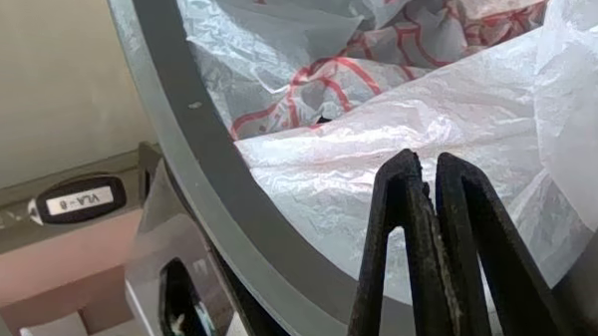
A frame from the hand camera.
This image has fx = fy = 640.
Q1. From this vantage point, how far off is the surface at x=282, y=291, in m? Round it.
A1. Roughly 0.21 m.

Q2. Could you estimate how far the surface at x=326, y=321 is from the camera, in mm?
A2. Roughly 196 mm.

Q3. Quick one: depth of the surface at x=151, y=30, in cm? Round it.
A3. Roughly 26 cm.

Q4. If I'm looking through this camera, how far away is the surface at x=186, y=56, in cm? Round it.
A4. Roughly 27 cm.

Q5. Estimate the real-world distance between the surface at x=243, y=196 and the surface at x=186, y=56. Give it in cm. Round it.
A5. Roughly 7 cm.

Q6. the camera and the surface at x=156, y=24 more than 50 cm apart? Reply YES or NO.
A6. NO.

